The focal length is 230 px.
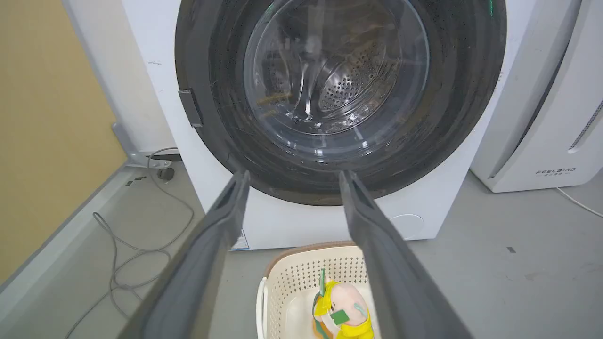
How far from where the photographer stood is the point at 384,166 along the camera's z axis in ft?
1.471

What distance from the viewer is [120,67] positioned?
0.844 m

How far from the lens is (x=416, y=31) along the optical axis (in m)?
0.349

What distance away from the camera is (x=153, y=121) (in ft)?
3.207

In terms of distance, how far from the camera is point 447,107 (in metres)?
0.374

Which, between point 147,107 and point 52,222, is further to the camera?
point 147,107

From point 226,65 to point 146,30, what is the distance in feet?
0.405

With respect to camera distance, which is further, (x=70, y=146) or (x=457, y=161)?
(x=70, y=146)

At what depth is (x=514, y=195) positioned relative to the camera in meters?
0.772

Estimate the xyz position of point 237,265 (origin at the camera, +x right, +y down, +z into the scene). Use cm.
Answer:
(-17.1, 28.8, 64.5)

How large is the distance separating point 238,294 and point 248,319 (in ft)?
0.223

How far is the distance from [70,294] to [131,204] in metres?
0.351

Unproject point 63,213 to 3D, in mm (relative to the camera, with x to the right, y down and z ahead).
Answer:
(-788, 168, 740)

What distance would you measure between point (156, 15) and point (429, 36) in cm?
40.6

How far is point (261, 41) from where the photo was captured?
14.29 inches

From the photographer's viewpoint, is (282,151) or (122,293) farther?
(122,293)

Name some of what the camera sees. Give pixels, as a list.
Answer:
- perforated steel drum (348, 80)

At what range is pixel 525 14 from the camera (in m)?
0.315
